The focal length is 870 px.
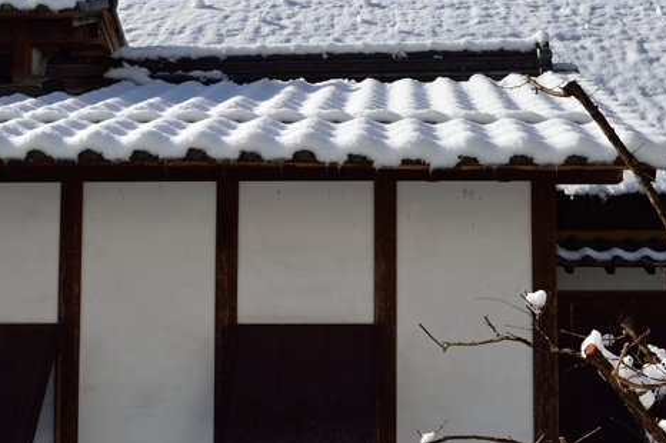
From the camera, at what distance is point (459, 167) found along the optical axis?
16.5ft

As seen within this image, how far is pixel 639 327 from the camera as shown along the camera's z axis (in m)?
7.77

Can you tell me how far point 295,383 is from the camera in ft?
17.3

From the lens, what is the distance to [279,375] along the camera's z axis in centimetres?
531

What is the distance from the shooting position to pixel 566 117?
5.58 m

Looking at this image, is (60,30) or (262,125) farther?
(60,30)

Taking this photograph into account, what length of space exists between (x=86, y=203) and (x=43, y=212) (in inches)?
11.4

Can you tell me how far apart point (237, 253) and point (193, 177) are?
0.56 m

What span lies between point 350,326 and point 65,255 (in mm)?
1914

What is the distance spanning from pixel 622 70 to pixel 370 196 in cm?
608

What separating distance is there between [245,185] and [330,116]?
2.32ft

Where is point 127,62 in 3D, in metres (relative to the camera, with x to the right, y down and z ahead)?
(-1.70, -1.31, 7.61)

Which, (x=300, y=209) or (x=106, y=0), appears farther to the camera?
(x=106, y=0)

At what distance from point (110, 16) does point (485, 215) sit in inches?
145

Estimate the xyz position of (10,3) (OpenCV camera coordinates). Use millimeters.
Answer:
(-2403, -1608, 6910)

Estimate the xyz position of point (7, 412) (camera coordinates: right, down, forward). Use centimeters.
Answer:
(-197, 116, 530)

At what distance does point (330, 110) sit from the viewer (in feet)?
19.2

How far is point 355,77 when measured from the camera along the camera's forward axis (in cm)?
739

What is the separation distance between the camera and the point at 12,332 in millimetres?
5661

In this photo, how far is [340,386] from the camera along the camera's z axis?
5.22 metres

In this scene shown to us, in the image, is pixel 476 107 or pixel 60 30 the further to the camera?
pixel 60 30
